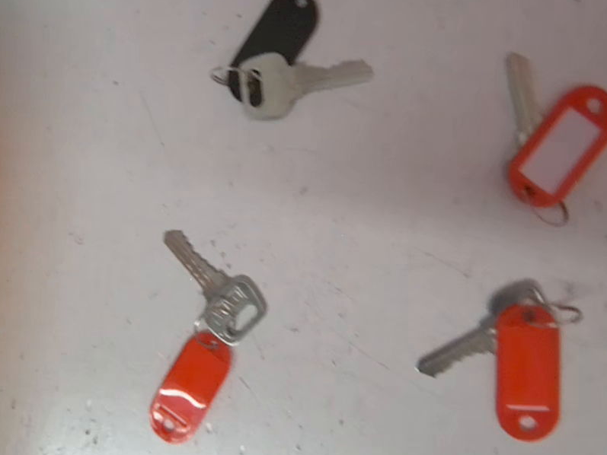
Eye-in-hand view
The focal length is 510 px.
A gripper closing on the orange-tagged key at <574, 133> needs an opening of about 0.023 m.
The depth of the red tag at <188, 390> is 0.221 m.
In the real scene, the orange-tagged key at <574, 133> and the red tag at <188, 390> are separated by 0.181 m, point to point.
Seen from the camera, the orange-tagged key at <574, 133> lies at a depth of 0.195 m.
